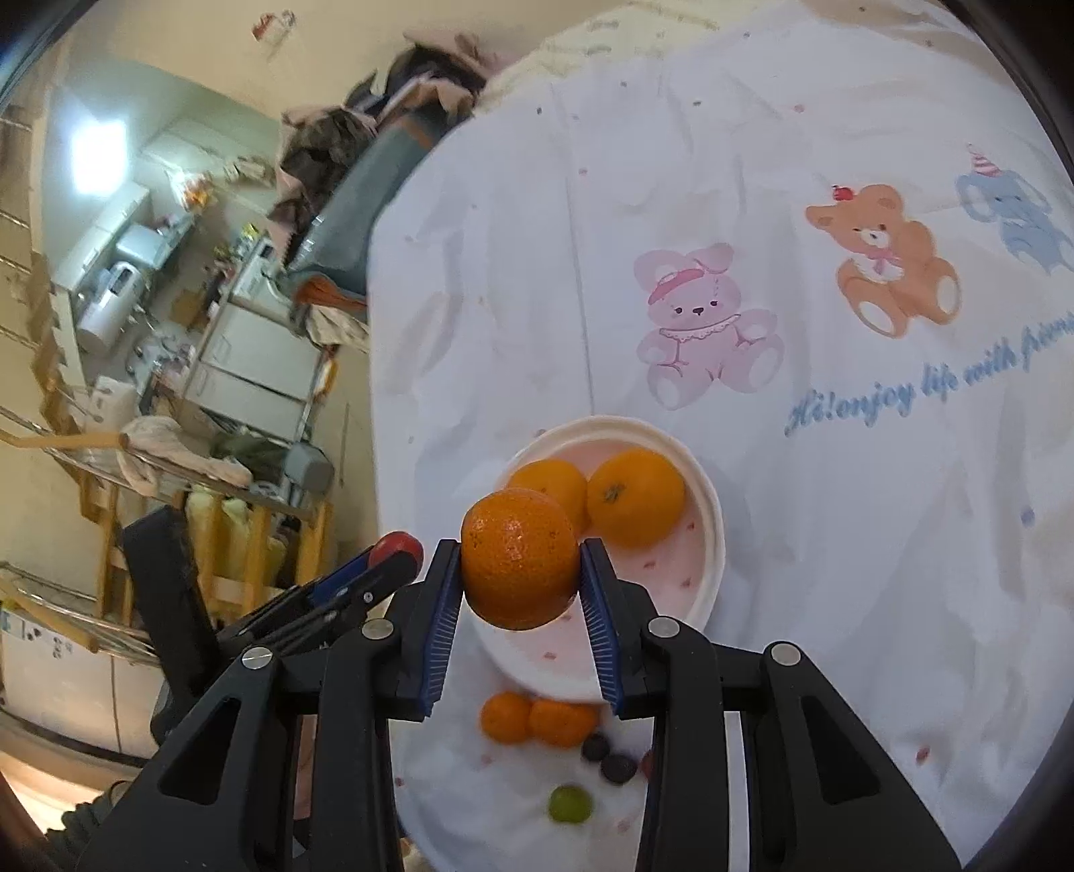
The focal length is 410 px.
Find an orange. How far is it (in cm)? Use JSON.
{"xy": [520, 549], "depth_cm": 10.6}
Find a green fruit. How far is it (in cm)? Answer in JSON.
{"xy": [564, 797], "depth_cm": 20.1}
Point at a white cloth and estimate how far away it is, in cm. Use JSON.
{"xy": [494, 331], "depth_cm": 41.2}
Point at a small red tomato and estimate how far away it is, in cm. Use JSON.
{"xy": [389, 543], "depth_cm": 23.4}
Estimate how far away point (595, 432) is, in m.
0.29
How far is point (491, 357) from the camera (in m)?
0.40
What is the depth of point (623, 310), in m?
0.33
